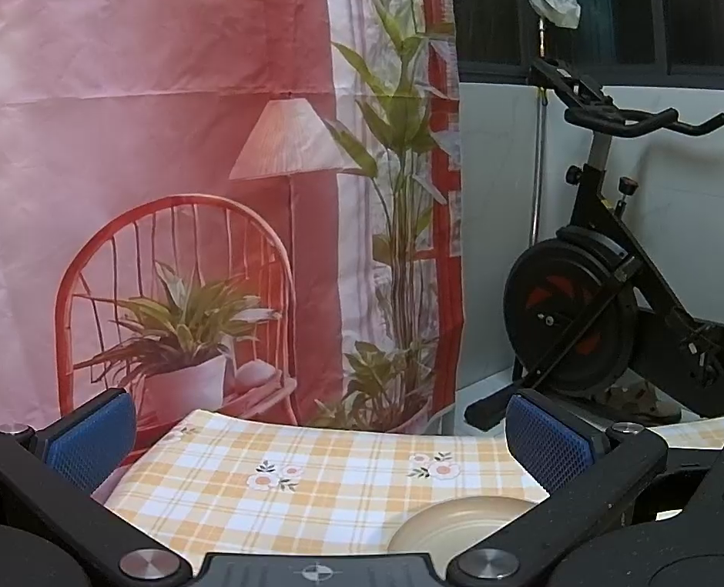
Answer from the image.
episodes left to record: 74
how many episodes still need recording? 74 episodes
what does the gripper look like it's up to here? possibly approaching a plate, not holding anything yet
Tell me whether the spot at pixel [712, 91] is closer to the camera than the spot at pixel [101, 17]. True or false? false
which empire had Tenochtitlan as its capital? the Aztec Empire
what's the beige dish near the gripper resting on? It's on the yellow-and-white checked tablecloth.
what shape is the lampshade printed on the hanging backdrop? It's a cone with the top cut off, wider at the bottom.
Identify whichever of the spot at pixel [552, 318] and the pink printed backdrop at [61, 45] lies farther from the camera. spot at pixel [552, 318]
